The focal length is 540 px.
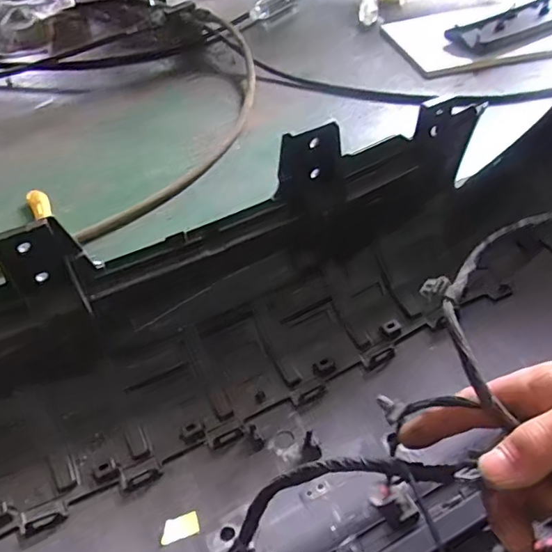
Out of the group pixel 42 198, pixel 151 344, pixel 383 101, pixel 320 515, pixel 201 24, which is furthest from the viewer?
pixel 201 24

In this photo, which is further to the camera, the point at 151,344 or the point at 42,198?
the point at 42,198

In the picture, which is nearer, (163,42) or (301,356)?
(301,356)

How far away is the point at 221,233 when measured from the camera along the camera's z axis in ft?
2.33

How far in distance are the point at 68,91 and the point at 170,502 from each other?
4.054ft

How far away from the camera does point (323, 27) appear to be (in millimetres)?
1765

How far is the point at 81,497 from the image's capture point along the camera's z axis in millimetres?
643

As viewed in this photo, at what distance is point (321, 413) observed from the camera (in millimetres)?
700

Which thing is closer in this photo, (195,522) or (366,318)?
(195,522)

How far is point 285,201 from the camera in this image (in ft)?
2.39

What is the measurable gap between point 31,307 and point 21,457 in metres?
0.18

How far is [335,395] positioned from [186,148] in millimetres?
733

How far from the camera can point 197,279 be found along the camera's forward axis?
719 mm

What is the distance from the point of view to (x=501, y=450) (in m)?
0.26

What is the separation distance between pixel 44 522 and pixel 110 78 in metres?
1.28

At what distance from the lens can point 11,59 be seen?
172.7 cm

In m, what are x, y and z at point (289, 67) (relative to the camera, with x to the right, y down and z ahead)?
(0.043, -0.655, 1.728)

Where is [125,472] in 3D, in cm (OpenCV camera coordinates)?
(-18.1, 23.7, 66.0)

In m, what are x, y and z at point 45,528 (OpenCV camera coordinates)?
(-0.256, 0.282, 0.612)

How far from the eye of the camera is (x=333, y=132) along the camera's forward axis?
67.6 centimetres

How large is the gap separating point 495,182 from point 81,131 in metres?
1.00

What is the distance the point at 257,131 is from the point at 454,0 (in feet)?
3.32

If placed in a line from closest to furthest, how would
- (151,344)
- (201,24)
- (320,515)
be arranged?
(320,515) < (151,344) < (201,24)
